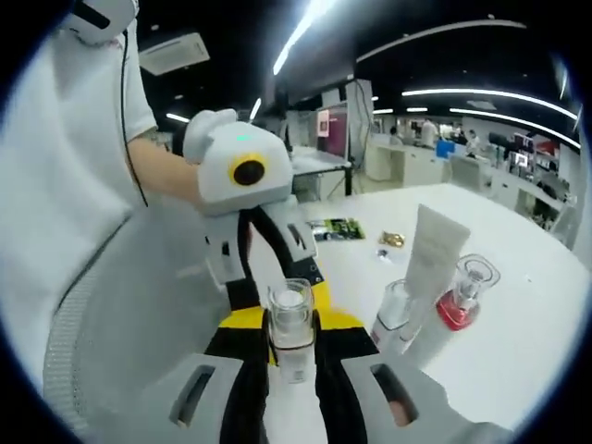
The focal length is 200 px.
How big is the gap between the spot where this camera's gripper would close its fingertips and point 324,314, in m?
0.029

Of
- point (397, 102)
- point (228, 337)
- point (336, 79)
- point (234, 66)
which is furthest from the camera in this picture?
point (397, 102)

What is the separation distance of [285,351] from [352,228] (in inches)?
17.56

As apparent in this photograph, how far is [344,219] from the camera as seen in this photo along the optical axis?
1.851ft

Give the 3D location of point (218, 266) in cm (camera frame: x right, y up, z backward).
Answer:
(-5.7, -3.4, -14.2)

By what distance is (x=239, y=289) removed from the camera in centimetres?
13.3

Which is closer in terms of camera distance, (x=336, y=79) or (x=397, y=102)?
(x=336, y=79)

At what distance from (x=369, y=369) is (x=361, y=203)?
26.74 inches

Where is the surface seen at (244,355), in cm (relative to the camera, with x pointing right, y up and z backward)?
(-1.9, -5.1, -6.2)

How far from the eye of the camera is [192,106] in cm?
392.1

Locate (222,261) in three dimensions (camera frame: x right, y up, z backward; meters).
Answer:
(-0.055, -0.030, -0.145)

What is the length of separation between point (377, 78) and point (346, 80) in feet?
15.528

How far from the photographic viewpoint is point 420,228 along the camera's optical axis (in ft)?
0.512

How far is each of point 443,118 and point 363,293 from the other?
5.470 m

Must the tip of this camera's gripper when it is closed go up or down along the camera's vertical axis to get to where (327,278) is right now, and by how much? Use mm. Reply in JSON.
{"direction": "down", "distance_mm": 49}

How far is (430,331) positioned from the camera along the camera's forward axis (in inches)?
4.80

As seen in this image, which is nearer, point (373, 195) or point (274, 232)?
point (274, 232)

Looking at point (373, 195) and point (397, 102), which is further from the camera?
point (397, 102)

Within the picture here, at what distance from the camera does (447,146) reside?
194.1cm

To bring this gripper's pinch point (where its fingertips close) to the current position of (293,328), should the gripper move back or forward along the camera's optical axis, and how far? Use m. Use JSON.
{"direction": "back", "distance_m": 0.024}

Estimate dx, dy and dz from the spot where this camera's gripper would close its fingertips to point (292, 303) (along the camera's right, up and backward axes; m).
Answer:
(-0.011, 0.009, 0.022)

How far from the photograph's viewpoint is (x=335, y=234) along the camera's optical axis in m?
0.494

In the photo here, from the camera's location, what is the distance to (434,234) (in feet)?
0.455

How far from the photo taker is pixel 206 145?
12.8cm

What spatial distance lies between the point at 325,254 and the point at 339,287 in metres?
0.107

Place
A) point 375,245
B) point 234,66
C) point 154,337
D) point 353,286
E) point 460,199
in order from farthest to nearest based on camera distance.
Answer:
1. point 234,66
2. point 460,199
3. point 375,245
4. point 353,286
5. point 154,337

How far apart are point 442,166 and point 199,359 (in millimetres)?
2744
